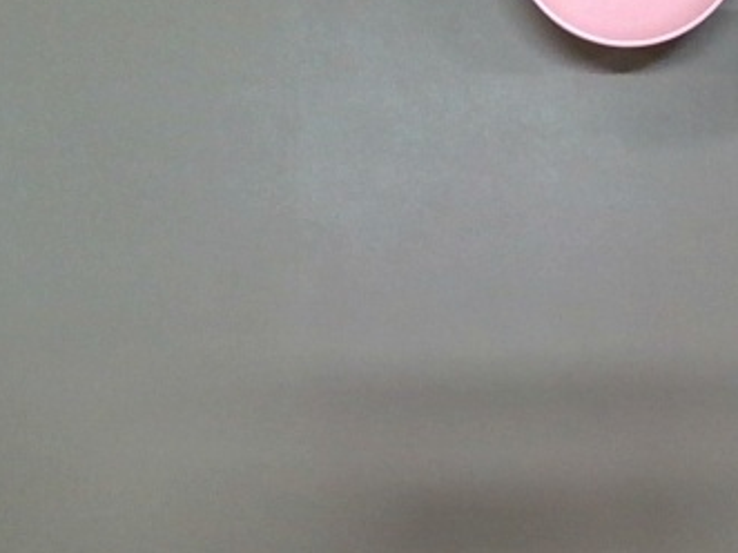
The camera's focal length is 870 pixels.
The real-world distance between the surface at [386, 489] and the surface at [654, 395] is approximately 18.6 cm.
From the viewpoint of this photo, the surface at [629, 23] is 50.7 cm away.
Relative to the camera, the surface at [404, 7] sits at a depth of 54.7 cm.
